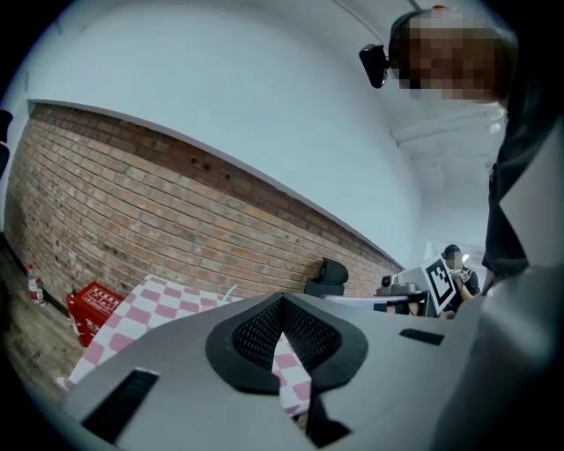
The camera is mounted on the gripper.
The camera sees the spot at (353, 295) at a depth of 124 centimeters.
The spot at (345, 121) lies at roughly 78 centimeters from the camera.
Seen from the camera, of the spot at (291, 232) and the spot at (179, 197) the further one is the spot at (291, 232).
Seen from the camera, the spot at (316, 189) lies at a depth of 71 centimeters.
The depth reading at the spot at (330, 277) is 81 centimeters.
